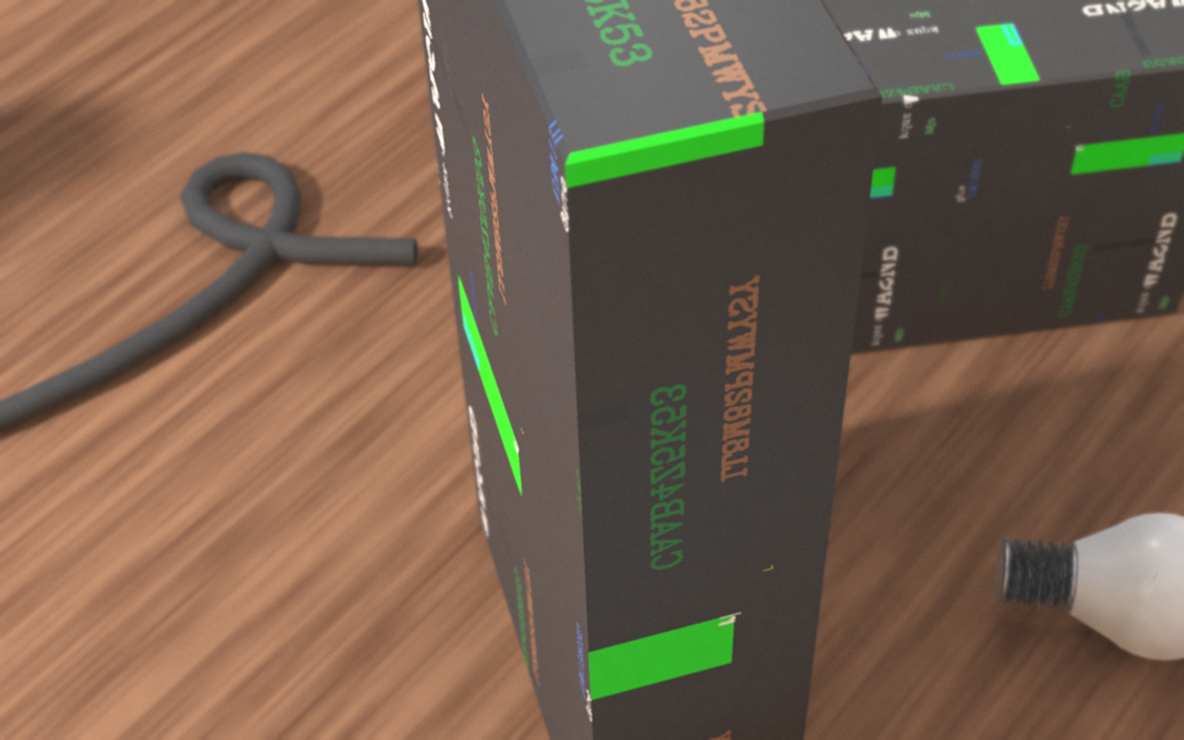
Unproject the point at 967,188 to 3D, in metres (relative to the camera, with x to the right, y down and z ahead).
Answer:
(0.078, -0.038, 0.382)

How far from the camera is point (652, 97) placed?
0.202 meters

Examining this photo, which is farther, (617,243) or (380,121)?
(380,121)

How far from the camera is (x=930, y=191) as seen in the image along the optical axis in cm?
38.1

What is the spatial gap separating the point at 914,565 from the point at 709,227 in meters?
0.185

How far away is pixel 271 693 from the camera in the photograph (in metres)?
0.361

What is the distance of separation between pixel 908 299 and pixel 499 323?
5.93 inches

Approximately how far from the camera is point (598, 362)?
0.222 m

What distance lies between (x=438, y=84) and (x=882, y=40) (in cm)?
12.2

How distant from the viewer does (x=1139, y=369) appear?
0.412m

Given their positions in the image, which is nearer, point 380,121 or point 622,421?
point 622,421

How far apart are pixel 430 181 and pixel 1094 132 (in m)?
0.167

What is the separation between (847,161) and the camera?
0.209 meters

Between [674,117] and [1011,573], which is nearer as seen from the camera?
[674,117]

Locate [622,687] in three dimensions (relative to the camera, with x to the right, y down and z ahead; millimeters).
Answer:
(5, 48, 279)

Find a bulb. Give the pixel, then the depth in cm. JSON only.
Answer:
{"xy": [1107, 582], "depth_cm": 34.8}

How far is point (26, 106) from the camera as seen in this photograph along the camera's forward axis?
48.2 centimetres

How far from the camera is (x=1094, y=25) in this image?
1.227 ft
